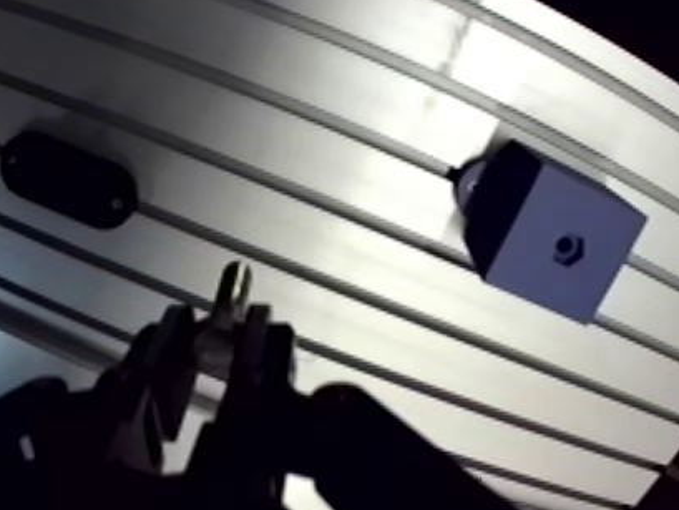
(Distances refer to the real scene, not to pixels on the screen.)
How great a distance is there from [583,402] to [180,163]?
345mm

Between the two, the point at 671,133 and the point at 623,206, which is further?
the point at 671,133

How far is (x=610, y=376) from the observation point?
17.73 inches

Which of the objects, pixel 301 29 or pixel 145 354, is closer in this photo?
pixel 145 354

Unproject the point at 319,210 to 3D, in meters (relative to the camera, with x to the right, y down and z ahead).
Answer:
(-0.013, -0.029, 0.410)

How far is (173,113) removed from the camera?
0.388 m

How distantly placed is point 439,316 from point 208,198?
0.175 meters

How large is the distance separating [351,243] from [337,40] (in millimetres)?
131

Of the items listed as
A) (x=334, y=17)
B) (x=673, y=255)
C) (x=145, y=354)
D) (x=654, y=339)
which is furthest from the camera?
(x=654, y=339)

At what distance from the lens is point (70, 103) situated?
392 millimetres

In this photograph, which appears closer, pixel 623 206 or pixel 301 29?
pixel 623 206

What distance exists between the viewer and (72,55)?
37.4cm

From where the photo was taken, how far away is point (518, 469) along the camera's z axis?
1.586ft

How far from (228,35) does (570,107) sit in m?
0.219

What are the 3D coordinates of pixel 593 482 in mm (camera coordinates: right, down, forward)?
(218, 194, 489)

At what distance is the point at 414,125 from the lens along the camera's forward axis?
0.388m

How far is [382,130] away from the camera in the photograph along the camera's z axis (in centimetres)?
39.0

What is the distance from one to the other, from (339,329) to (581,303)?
6.62 inches

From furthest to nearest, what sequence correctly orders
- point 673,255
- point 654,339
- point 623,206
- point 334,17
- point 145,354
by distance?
point 654,339
point 673,255
point 334,17
point 623,206
point 145,354

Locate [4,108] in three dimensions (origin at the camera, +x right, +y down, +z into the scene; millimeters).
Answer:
(-231, -102, 387)

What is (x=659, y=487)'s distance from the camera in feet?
5.576

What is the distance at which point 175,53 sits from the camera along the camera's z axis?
37.8 cm

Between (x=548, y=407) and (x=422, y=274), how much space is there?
15.2cm
